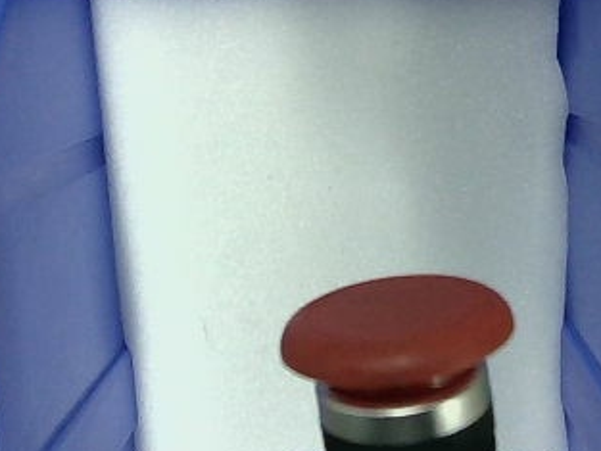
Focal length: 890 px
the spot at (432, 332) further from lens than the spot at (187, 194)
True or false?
False

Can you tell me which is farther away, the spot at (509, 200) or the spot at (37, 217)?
spot at (509, 200)

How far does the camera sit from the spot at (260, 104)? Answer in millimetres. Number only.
326

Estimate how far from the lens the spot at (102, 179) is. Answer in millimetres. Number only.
332

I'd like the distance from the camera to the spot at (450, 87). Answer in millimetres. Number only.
320

